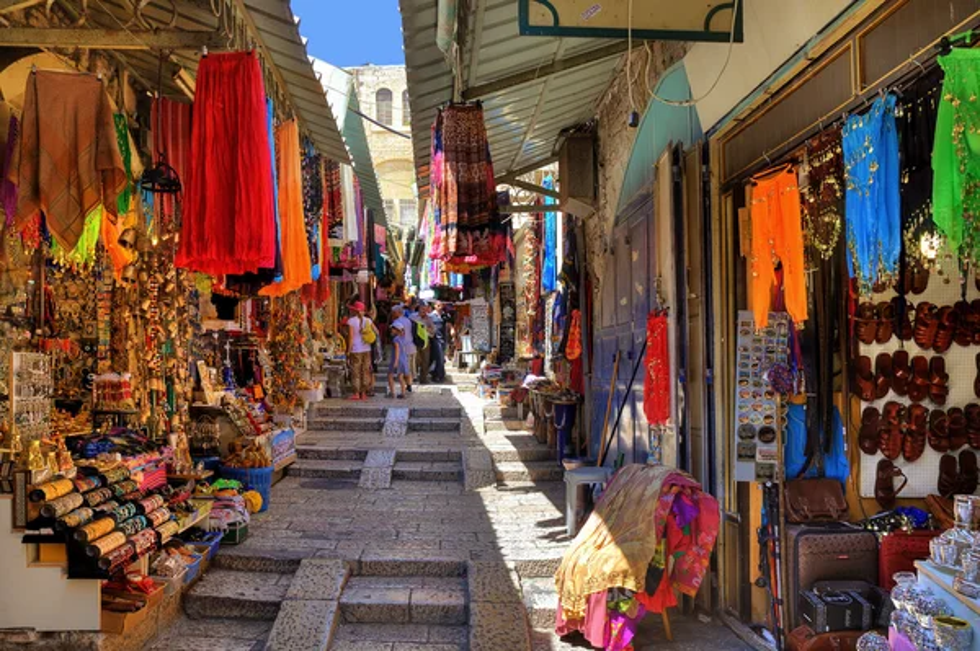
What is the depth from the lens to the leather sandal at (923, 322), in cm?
457.4
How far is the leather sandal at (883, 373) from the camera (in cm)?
459.8
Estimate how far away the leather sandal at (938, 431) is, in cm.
456.6
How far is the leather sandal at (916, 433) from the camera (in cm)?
454.9
